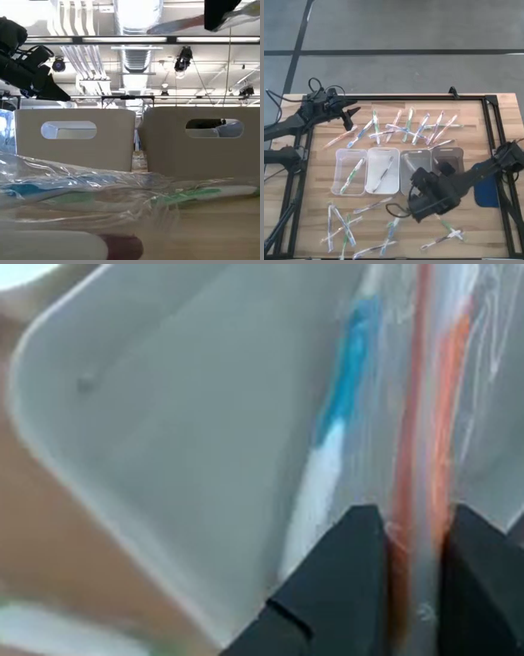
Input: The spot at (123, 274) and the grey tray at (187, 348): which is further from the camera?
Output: grey tray at (187, 348)
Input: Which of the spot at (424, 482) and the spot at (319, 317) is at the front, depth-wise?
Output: spot at (424, 482)
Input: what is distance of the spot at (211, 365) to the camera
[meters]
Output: 0.289
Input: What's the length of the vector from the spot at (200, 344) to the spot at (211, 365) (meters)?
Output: 0.009
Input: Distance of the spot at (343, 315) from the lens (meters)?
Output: 0.293
